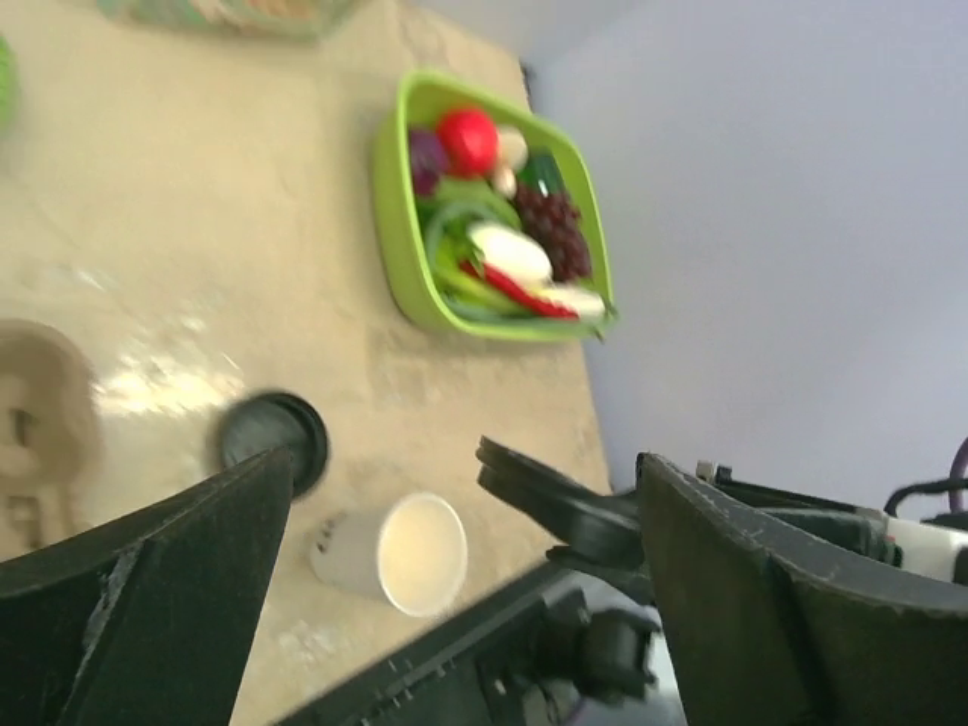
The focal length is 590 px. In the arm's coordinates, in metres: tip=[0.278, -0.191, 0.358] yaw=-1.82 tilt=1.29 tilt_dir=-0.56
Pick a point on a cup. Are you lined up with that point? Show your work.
Cup: at (398, 552)
Spot straight below the gripper: (70, 518)
Error right in the picture ≈ 0.222 m
Error up in the picture ≈ -0.019 m
Picture right, in the arm's axes = (cos(yaw), sin(yaw)) = (cos(-1.82), sin(-1.82)) = (-0.247, -0.969)
Picture up, in the arm's axes = (-sin(yaw), cos(yaw)) = (0.969, -0.247)
Move = error right × picture right + error up × picture up = 0.222 × (-0.247, -0.969) + (-0.019) × (0.969, -0.247) = (-0.073, -0.210) m
New position = tip + move = (0.278, -0.191) + (-0.073, -0.210) = (0.205, -0.401) m
Length of the move = √((-0.073)² + (-0.210)²) = 0.222 m
Lined up (within 0.02 m)? 0.222 ≥ 0.02, so no
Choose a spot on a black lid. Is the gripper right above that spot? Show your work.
Black lid: at (274, 419)
Spot straight below the gripper: (70, 518)
Error right in the picture ≈ 0.128 m
Error up in the picture ≈ 0.086 m
Picture right, in the arm's axes = (cos(yaw), sin(yaw)) = (cos(-1.82), sin(-1.82)) = (-0.247, -0.969)
Picture up, in the arm's axes = (-sin(yaw), cos(yaw)) = (0.969, -0.247)
Move = error right × picture right + error up × picture up = 0.128 × (-0.247, -0.969) + 0.086 × (0.969, -0.247) = (0.052, -0.145) m
New position = tip + move = (0.278, -0.191) + (0.052, -0.145) = (0.330, -0.336) m
Length of the move = √(0.052² + (-0.145)²) = 0.154 m
Lined up (within 0.02 m)? 0.154 ≥ 0.02, so no
